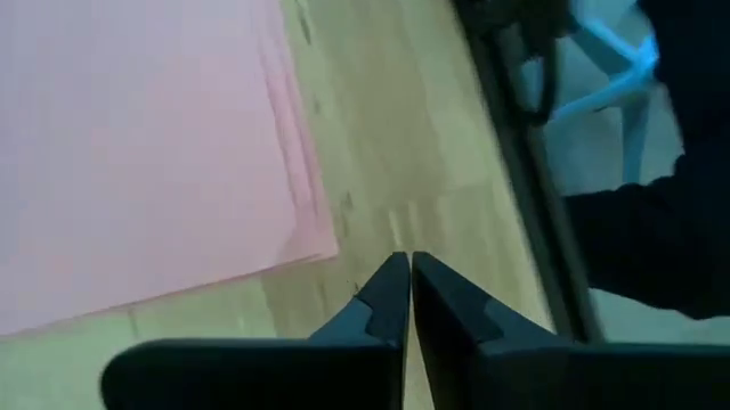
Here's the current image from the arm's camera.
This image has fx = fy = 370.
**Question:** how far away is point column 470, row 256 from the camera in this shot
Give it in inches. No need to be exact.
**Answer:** 5 inches.

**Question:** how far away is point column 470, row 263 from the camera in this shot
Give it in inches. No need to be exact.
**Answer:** 5 inches.

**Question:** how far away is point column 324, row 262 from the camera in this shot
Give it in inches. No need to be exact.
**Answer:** 5 inches.

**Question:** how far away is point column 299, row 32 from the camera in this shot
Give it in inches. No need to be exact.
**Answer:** 5 inches.

